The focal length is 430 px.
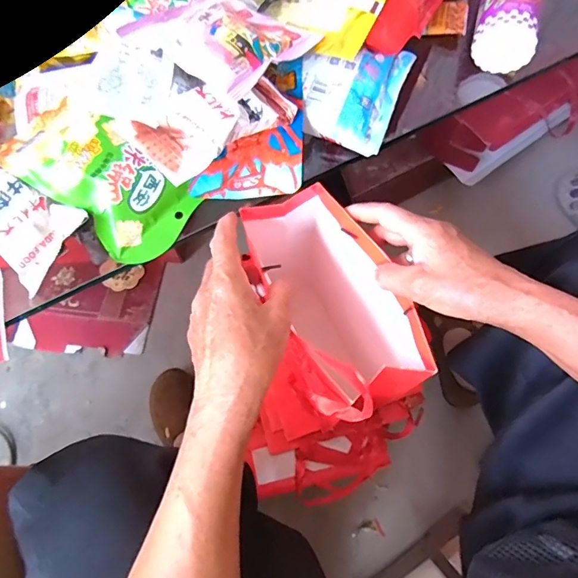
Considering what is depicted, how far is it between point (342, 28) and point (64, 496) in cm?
40.2

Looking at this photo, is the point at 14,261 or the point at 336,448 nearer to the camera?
the point at 14,261

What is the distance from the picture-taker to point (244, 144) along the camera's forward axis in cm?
39.3

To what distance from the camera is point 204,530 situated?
24.2cm

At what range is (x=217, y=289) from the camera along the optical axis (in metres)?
0.30

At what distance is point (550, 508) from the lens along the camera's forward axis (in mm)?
345

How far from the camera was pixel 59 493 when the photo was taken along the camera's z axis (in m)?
0.28

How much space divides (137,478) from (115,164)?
24.7 cm

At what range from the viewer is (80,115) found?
0.37 m

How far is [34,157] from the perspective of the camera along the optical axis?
36.1cm

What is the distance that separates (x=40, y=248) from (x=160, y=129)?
14.4cm

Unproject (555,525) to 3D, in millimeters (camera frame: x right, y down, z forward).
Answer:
(202, 180, 331)

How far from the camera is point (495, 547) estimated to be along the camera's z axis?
33.1 cm

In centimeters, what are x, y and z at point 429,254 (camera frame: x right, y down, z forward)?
(10.6, -2.6, 32.5)

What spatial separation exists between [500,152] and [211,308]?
0.71 meters

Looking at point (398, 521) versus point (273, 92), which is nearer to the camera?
point (273, 92)

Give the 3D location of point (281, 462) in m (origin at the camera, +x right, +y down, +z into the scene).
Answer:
(-0.010, 0.223, 0.559)

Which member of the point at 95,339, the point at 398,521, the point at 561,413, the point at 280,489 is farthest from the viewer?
the point at 95,339

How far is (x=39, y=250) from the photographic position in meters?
0.37

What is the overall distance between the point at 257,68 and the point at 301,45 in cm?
5.4

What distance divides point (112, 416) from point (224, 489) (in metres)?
0.60

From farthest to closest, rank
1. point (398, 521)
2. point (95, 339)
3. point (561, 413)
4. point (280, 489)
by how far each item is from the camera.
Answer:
point (95, 339) > point (398, 521) > point (280, 489) > point (561, 413)

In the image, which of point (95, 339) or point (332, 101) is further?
point (95, 339)
